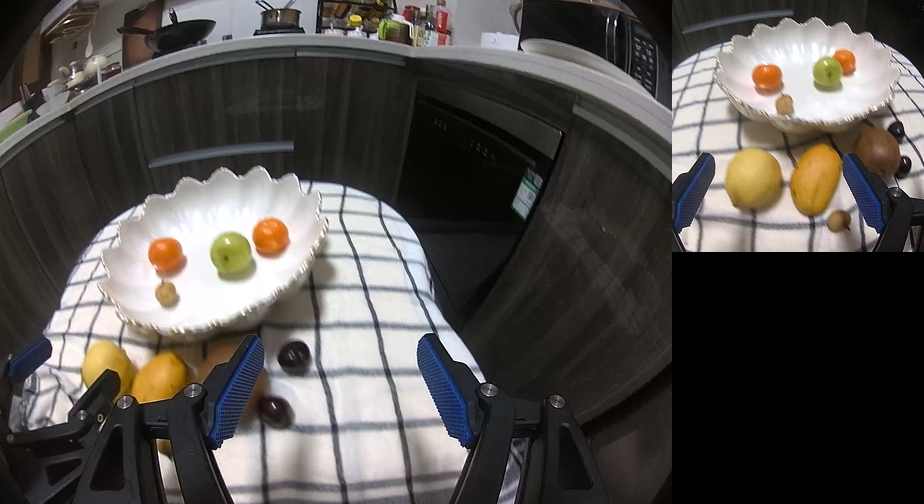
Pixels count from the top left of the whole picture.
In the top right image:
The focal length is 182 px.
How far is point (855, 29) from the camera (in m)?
0.911
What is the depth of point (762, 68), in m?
0.276
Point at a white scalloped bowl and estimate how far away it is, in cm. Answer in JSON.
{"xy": [878, 71], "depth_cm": 26.7}
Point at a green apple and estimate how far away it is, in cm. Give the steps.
Location: (826, 71)
Edges: (827, 57), (827, 87)
Span in the image = 87 - 57 = 30 px
True span: about 4.7 cm
Depth = focal length * true span / span in the image = 182 * 4.7 / 30 = 28.5 cm
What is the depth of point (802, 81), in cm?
31.1
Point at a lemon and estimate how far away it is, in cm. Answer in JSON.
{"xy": [753, 178], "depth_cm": 15.3}
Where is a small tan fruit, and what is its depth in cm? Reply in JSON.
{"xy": [783, 104], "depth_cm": 24.3}
